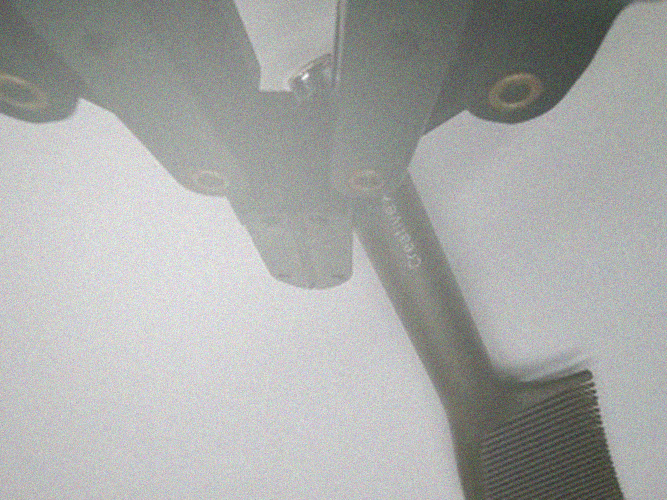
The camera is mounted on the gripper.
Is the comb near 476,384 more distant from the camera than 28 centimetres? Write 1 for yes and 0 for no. 0
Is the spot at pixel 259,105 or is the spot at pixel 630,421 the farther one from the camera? the spot at pixel 630,421
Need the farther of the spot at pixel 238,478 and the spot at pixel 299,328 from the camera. the spot at pixel 238,478
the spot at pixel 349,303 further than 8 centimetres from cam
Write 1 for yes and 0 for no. 1
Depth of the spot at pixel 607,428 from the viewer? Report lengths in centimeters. 14.7 centimetres
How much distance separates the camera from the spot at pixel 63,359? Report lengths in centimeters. 15.4 centimetres
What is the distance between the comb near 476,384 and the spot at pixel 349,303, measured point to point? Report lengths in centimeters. 4.5 centimetres
